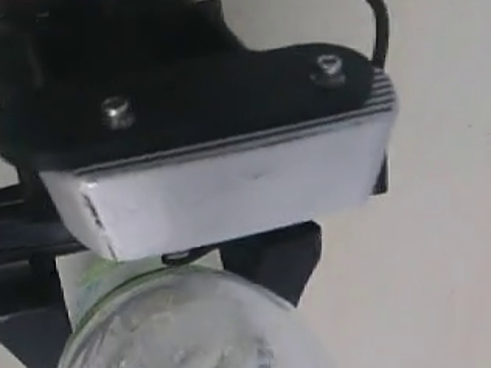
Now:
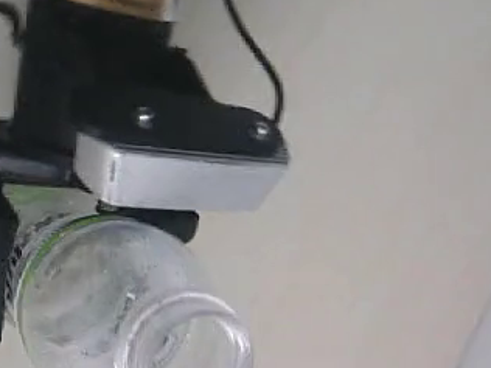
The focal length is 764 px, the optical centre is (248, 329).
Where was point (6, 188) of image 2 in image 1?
[60, 262]
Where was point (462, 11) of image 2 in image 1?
out of view
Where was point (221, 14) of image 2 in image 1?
out of view
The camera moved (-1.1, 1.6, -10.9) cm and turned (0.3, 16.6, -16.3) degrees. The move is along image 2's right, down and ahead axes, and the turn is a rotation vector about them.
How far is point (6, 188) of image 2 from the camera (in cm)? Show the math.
In image 1: (60, 262)
Lens distortion: small
Without the rotation = (60, 262) rotated by (-0.3, -16.6, 16.3) degrees = (-166, 168)
Parallax in x = -166 - 6 = -172 px
Pixels from centre = -166 - 248 = -414 px
Depth = (focal length * move right - pixels from centre * move ahead) / parallax = (764 * (-1.1) - (-414) * (-10.9)) / (-172) = (-840.4 - 4512.6) / (-172) = -5353 / (-172) = 31.1 cm
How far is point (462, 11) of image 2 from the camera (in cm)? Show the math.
In image 1: out of view, so can't triangulate
Estimated depth ≈ 58.6 cm
